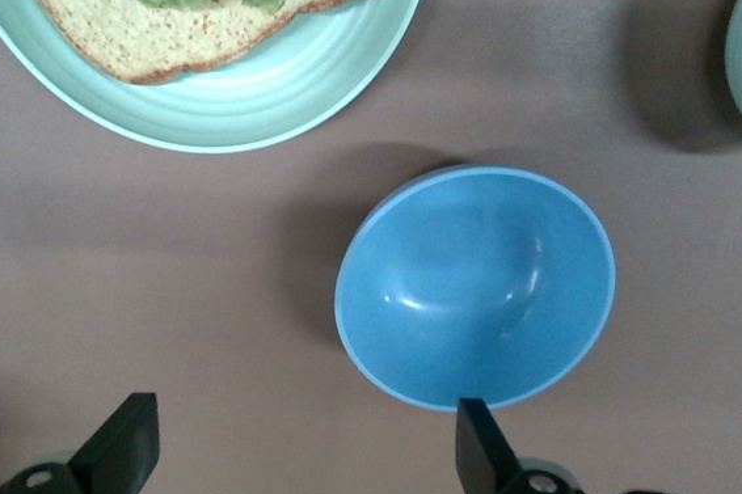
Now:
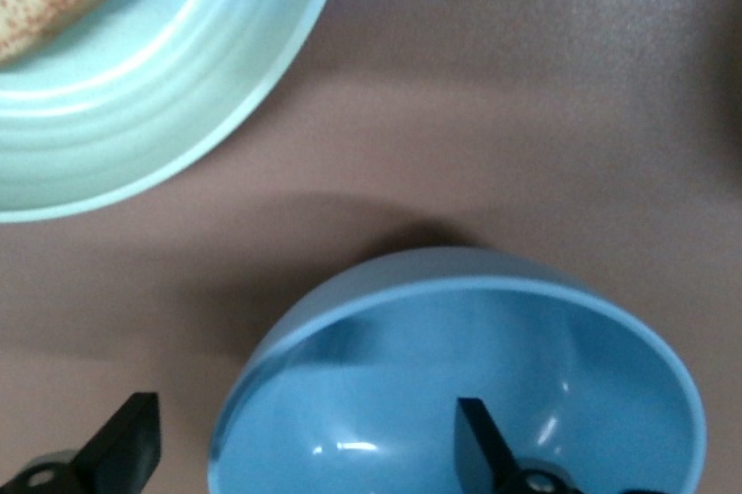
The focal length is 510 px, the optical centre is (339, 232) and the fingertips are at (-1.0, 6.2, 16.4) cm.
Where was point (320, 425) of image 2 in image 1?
[390, 285]
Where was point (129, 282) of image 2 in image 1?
[268, 201]
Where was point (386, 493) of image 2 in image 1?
[429, 335]
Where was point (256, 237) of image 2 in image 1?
[350, 171]
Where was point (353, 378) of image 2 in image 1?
[408, 257]
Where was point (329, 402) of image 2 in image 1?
[395, 272]
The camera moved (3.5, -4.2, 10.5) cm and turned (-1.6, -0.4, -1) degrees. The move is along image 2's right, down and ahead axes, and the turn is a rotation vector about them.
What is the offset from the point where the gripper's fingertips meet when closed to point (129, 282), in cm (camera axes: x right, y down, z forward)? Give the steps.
Same point in image 1: (268, 201)
Lens distortion: small
With the camera's turn undone = (268, 201) rotated by (1.6, 0.4, 1) degrees = (272, 186)
Disparity in x = 272 - 129 = 143 px
Pixels from centre = 272 - 339 = -67 px
Depth = (focal length × move right - pixels from centre × move ahead) / disparity = (510 × 3.5 - (-67) × 10.5) / 143 = (1785 - (-703.5)) / 143 = 2488.5 / 143 = 17.4 cm
Right of the camera = (x - centre x) × depth / focal length = (129 - 339) × 17.4 / 510 = -7.2 cm
Down from the camera = (y - centre y) × depth / focal length = (282 - 232) × 17.4 / 510 = 1.7 cm
Offset = (right, down, depth) - fingertips = (-7.2, 1.7, 17.4) - (-1.0, 6.2, 16.4) = (-6.2, -4.5, 1.0) cm
Would closing now pinch that exact spot? no
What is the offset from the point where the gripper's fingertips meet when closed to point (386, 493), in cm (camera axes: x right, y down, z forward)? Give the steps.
Same point in image 1: (429, 335)
Lens distortion: small
With the camera's turn undone = (429, 335) rotated by (1.6, 0.4, 1) degrees = (431, 322)
Disparity in y = 322 - 493 = -171 px
Pixels from centre = 322 - 232 = 90 px
Depth = (focal length × move down - pixels from centre × move ahead) / disparity = (510 × (-4.2) - 90 × 10.5) / (-171) = (-2142 - 945) / (-171) = -3087 / (-171) = 18.1 cm
Right of the camera = (x - centre x) × depth / focal length = (386 - 339) × 18.1 / 510 = 1.7 cm
Down from the camera = (y - centre y) × depth / focal length = (493 - 232) × 18.1 / 510 = 9.3 cm
Offset = (right, down, depth) - fingertips = (1.7, 9.3, 18.1) - (-1.0, 6.2, 16.4) = (2.7, 3.1, 1.7) cm
Would closing now pinch that exact spot? no
